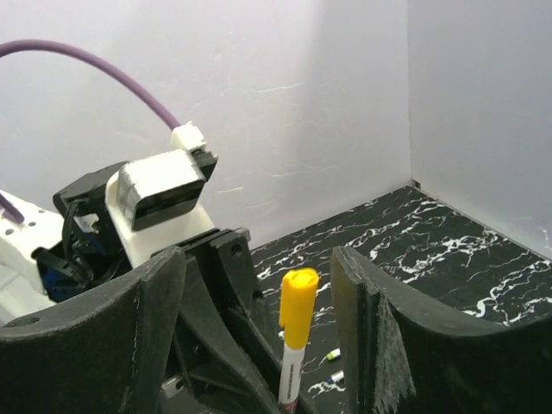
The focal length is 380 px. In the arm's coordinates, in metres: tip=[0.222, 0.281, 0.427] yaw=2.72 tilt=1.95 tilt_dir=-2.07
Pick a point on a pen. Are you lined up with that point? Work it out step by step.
Pen: at (299, 288)
Going straight down, the gripper lands at: (290, 380)
Error right in the image ≈ 0.014 m
Error up in the image ≈ -0.007 m, after correcting for the viewing angle (in raw pixels, the point is above the landing spot)
Image right, in the arm's axes = (cos(yaw), sin(yaw)) = (cos(2.72), sin(2.72)) = (-0.912, 0.409)
Image up, in the arm's axes = (-sin(yaw), cos(yaw)) = (-0.409, -0.912)
Move = error right × image right + error up × image up = 0.014 × (-0.912, 0.409) + (-0.007) × (-0.409, -0.912) = (-0.010, 0.012) m
Target = tip + move = (0.222, 0.281) + (-0.010, 0.012) = (0.212, 0.293) m
Distance to move = √((-0.010)² + 0.012²) = 0.016 m
Lined up (within 0.02 m)? 0.016 < 0.02, so yes
